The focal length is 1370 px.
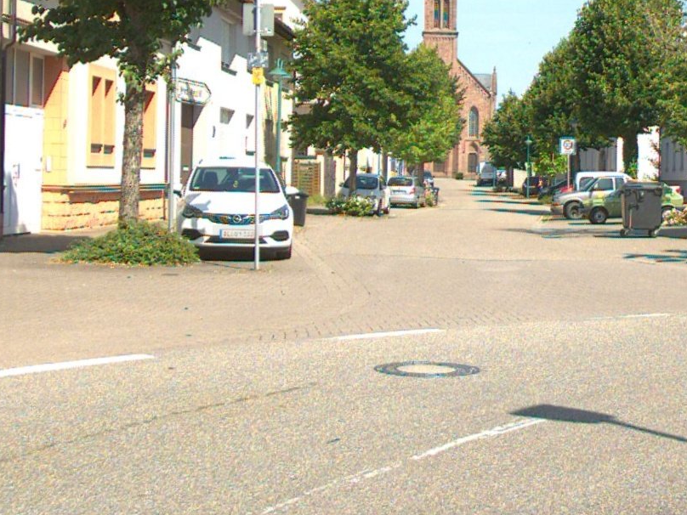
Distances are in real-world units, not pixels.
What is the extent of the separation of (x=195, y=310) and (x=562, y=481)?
782 cm

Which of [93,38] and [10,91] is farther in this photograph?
[10,91]

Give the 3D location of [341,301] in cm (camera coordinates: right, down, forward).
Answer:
(-1, 45, 1515)

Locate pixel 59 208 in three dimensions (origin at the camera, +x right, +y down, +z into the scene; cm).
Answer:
(-568, -95, 2835)

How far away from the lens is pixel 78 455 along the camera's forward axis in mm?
7224

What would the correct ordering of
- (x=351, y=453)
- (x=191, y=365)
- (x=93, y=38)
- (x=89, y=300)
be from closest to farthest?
(x=351, y=453) → (x=191, y=365) → (x=89, y=300) → (x=93, y=38)

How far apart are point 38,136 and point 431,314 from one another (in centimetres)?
1598

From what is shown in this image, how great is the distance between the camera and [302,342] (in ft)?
37.7

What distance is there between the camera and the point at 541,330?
41.0 ft

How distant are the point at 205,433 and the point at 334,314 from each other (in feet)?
20.0

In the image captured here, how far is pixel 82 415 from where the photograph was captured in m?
8.17

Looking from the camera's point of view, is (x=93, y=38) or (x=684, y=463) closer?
(x=684, y=463)

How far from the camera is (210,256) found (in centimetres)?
2152

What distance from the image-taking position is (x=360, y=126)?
163 ft

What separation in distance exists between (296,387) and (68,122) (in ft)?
66.4

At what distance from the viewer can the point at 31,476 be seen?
6837 millimetres

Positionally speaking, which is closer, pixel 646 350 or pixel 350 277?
pixel 646 350

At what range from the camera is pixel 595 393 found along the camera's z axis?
9.17m

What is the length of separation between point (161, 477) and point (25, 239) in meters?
19.7

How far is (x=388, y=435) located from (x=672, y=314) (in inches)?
272

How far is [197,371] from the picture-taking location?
978 centimetres

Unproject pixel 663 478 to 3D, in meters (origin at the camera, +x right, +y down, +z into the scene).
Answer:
(1.58, 1.04, 6.72)

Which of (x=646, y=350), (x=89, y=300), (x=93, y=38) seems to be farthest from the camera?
(x=93, y=38)
